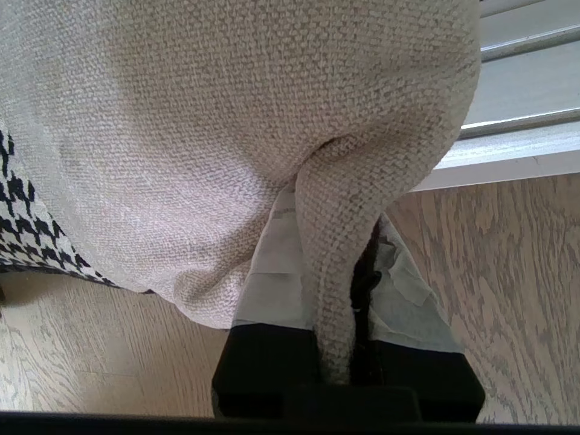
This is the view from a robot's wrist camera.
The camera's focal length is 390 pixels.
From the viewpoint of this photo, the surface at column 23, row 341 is 611 mm away.
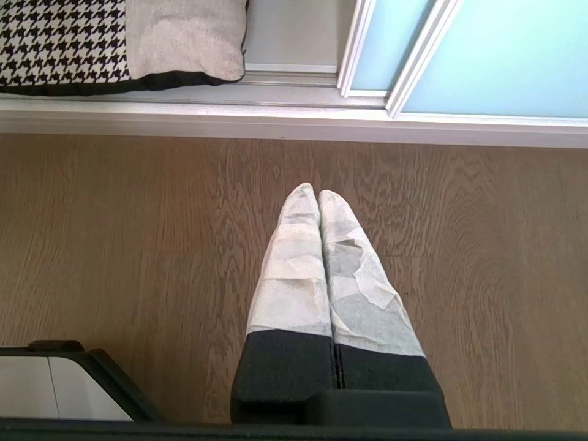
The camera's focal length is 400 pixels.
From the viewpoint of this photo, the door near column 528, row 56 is 533 mm away.
